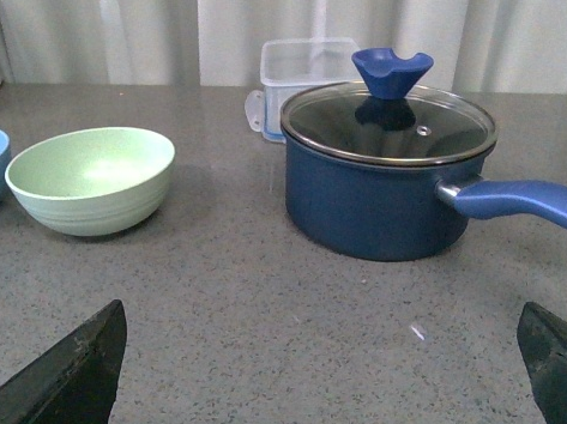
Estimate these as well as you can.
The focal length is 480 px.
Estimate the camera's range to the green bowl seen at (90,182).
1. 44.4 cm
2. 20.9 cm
1.

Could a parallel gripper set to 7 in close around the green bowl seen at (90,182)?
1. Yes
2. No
1.

